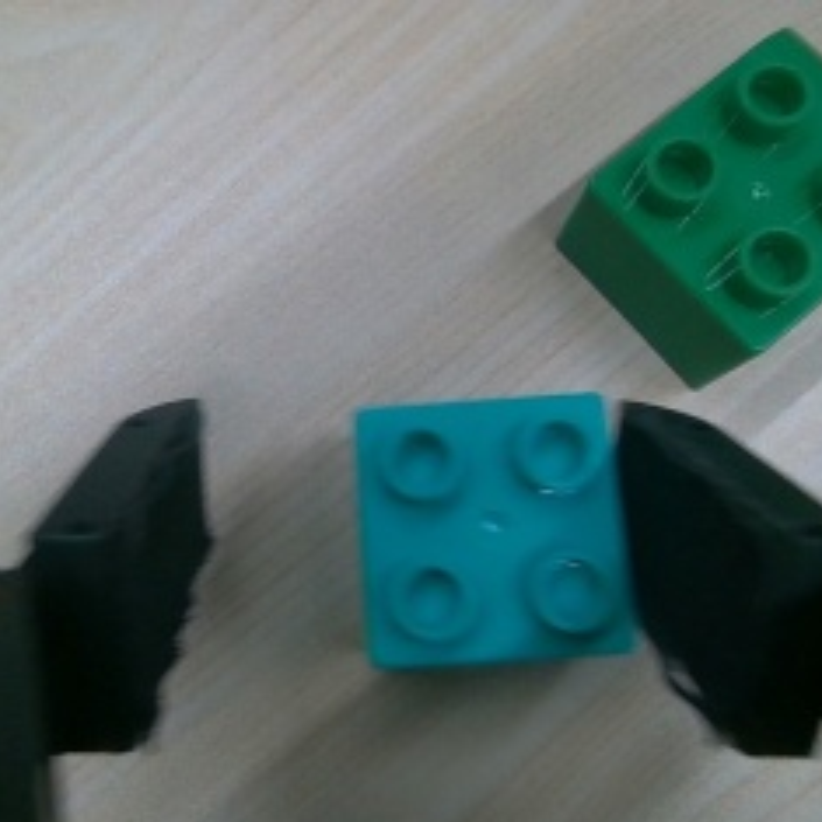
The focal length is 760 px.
Q1. Tell me if the teal block located at (487,494) would slide into a 20 millimeters opening without touching the sides.
A1. No

Q2. Give an estimate of the distance between the green block located at (743,208) and the teal block located at (487,494). (in millimeters) Number only.
A2. 50

